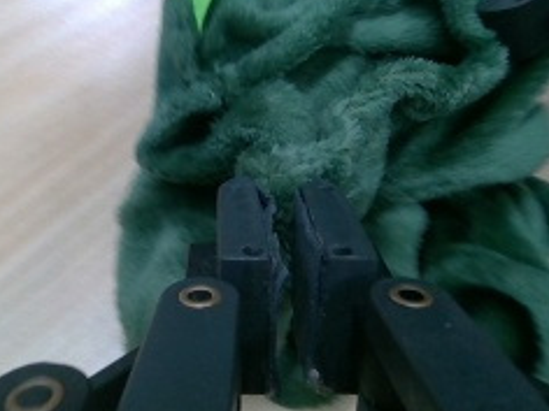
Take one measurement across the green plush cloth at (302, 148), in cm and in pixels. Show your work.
Real span ≈ 12.1 cm
Edge pixels: (144, 136), (538, 167)
Span in pixels = √((538 − 144)² + (167 − 136)²) = 395 px
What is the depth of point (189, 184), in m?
0.142
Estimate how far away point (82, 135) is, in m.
0.228
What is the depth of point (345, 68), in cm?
13.7
